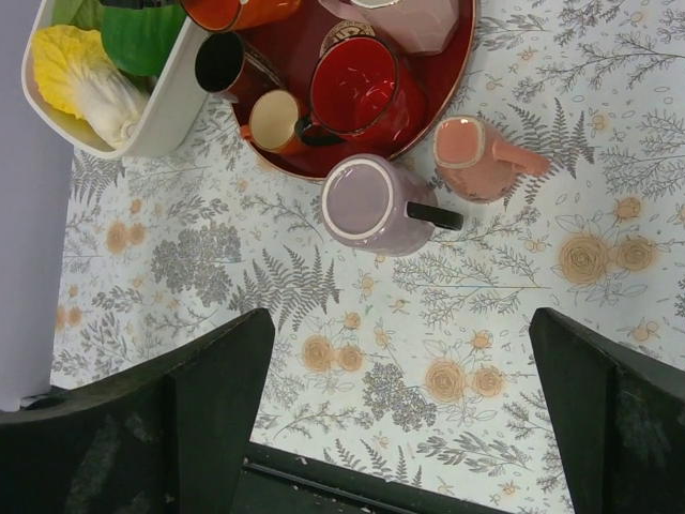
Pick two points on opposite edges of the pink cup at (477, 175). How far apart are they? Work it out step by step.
True span ~ 6.3 cm
Endpoints: (464, 197), (501, 136)
Apparent span = sqrt((501 - 464)**2 + (197 - 136)**2) = 71 px
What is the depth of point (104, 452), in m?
0.067
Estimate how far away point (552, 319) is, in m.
0.132
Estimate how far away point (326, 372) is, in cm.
50.2
